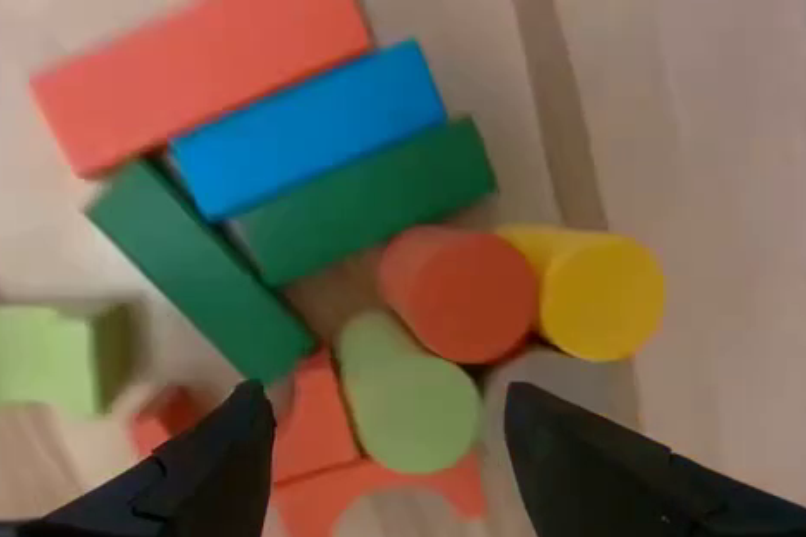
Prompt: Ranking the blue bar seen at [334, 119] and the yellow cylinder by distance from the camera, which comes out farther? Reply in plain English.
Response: Between the blue bar seen at [334, 119] and the yellow cylinder, the greater distance from the camera belongs to the blue bar.

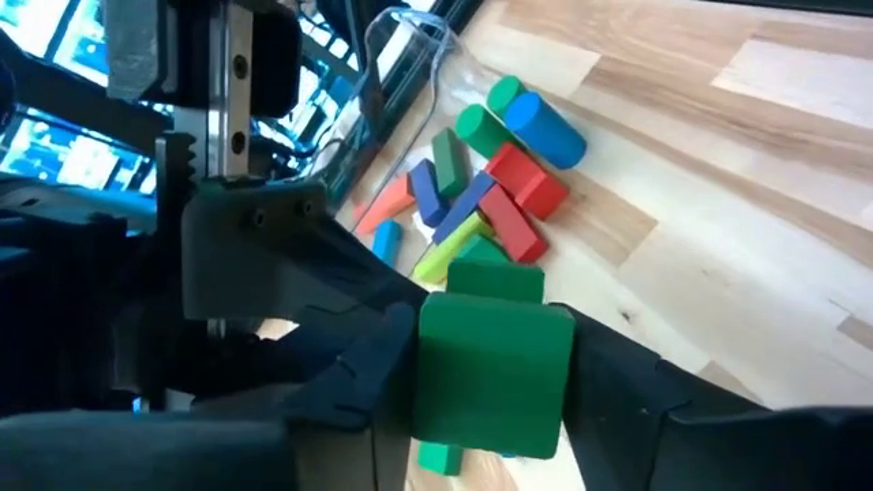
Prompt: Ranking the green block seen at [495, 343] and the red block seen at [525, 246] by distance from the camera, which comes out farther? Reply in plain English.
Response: Between the green block seen at [495, 343] and the red block seen at [525, 246], the greater distance from the camera belongs to the red block.

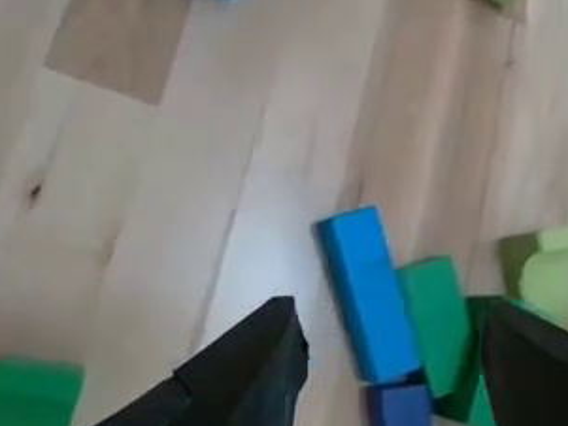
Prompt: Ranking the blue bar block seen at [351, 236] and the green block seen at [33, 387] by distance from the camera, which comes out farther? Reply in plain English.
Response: Between the blue bar block seen at [351, 236] and the green block seen at [33, 387], the greater distance from the camera belongs to the blue bar block.

